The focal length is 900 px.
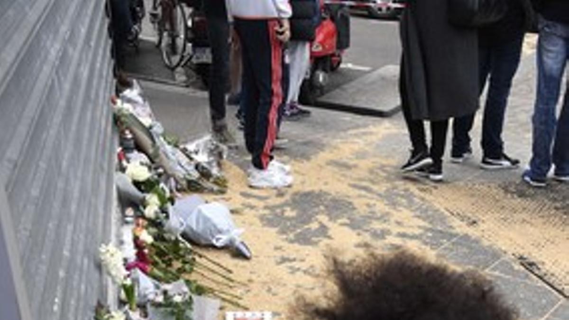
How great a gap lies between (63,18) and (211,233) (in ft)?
4.65

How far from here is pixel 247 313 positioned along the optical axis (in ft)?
13.0

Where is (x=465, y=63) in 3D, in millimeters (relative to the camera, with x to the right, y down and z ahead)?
(1100, -588, 5484)

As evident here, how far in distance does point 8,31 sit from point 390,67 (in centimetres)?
754

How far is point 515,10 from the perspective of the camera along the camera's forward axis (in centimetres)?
561

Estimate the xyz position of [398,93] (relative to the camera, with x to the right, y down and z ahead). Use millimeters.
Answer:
(1047, -612, 8312)

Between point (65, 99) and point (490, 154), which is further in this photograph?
point (490, 154)

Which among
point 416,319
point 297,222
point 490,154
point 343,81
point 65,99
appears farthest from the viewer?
point 343,81

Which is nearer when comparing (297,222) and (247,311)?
(247,311)

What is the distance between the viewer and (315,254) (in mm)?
4645

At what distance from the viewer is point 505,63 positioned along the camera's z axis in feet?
18.9

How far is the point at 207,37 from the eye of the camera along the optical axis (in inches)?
287

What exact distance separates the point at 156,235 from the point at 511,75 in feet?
8.96

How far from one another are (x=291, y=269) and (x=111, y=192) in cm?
99

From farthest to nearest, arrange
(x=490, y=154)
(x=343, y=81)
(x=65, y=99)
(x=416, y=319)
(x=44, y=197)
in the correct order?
(x=343, y=81)
(x=490, y=154)
(x=65, y=99)
(x=44, y=197)
(x=416, y=319)

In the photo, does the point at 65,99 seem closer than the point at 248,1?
Yes

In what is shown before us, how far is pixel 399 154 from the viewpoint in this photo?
21.1 ft

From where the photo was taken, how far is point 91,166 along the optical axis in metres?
3.55

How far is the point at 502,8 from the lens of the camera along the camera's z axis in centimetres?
551

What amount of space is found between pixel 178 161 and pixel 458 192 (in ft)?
5.75

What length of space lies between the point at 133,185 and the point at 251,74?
124 centimetres

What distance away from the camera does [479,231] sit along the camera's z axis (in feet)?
16.5

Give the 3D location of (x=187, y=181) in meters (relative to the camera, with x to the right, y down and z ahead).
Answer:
(-0.57, 0.13, 5.32)
